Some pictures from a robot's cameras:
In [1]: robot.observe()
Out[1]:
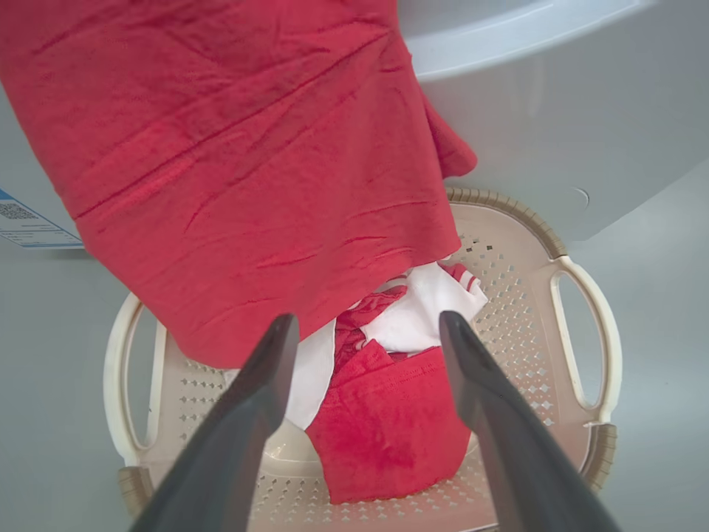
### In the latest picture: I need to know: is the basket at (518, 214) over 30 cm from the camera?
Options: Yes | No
No

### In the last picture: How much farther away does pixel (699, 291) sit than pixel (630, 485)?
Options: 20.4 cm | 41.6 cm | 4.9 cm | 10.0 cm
10.0 cm

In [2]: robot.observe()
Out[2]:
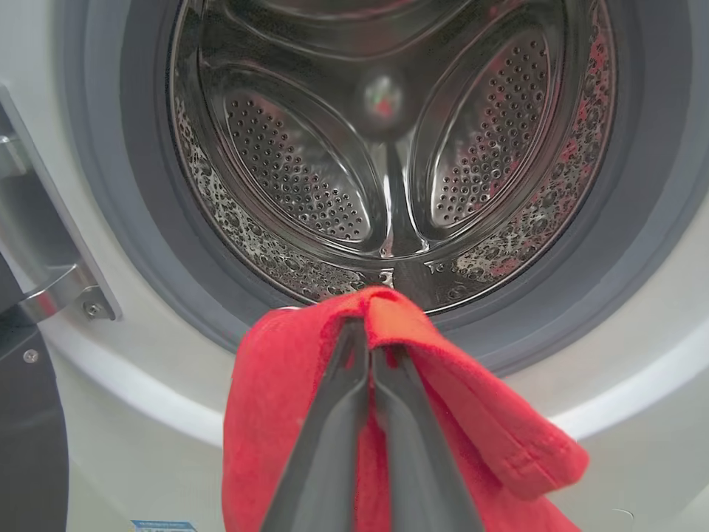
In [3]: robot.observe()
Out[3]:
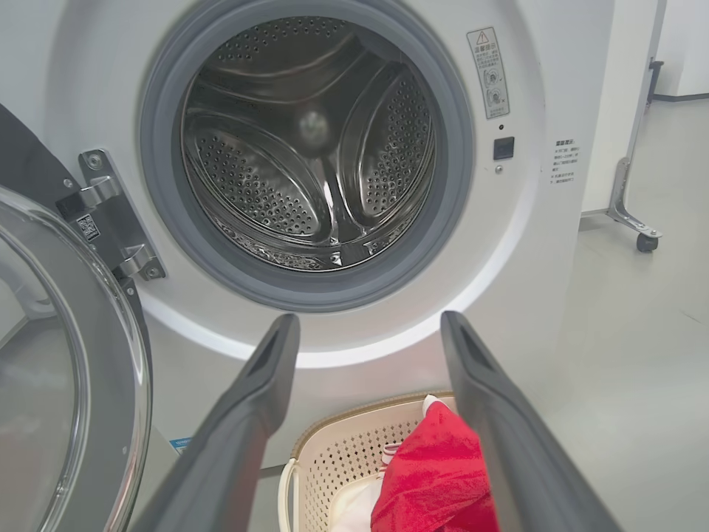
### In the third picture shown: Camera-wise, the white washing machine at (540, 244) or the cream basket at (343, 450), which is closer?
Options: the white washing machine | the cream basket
the white washing machine

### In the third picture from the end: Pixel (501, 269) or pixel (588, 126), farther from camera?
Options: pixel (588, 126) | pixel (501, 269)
pixel (501, 269)

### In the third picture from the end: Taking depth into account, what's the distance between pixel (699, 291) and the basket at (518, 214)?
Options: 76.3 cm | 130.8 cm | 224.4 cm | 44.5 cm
44.5 cm

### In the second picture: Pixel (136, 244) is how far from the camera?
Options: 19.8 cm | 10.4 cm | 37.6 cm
19.8 cm

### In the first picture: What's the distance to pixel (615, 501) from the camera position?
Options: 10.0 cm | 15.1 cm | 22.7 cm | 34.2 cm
34.2 cm

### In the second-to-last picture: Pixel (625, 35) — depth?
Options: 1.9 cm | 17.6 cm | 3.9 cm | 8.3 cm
17.6 cm

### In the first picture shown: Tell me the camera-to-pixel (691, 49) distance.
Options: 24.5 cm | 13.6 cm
13.6 cm

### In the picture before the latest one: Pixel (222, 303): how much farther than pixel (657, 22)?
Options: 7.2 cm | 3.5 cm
7.2 cm

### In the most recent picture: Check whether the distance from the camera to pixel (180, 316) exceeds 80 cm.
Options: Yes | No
No

